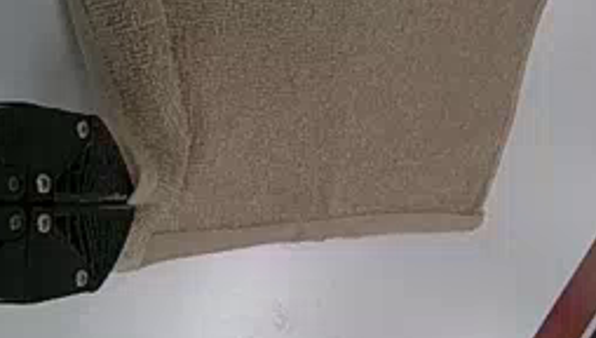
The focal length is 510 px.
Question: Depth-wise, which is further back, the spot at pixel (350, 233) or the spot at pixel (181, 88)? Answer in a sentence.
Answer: Between the spot at pixel (350, 233) and the spot at pixel (181, 88), the object deeper in the scene is the spot at pixel (350, 233).

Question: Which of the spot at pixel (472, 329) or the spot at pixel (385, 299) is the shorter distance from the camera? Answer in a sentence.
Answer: Comparing how far the spot at pixel (472, 329) and the spot at pixel (385, 299) are from the camera, the nearer is the spot at pixel (385, 299).

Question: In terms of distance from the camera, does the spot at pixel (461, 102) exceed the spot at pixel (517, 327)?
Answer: Nope.

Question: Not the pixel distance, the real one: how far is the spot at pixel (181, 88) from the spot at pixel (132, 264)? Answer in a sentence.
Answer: Going straight from the spot at pixel (181, 88) to the spot at pixel (132, 264) covers 9.5 centimetres.

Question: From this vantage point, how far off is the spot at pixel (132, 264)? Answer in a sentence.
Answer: The spot at pixel (132, 264) is at a depth of 26.6 centimetres.

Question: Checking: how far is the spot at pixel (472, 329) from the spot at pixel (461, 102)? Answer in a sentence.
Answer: The distance separating the spot at pixel (472, 329) and the spot at pixel (461, 102) is roughly 22.0 centimetres.

